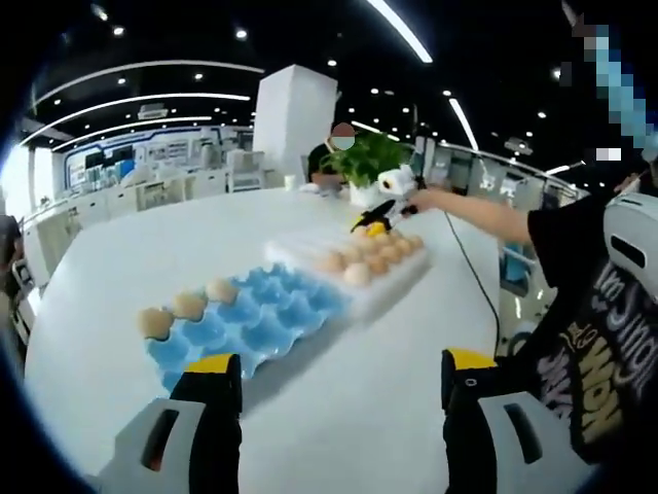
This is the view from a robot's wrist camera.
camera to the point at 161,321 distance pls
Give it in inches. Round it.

7 in or so.

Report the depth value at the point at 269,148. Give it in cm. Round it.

319 cm, roughly.

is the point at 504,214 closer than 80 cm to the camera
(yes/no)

yes

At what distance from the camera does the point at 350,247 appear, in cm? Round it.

38 cm from the camera.

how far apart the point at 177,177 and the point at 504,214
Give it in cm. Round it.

Estimated: 316 cm.

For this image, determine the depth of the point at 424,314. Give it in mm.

I'd say 308 mm.

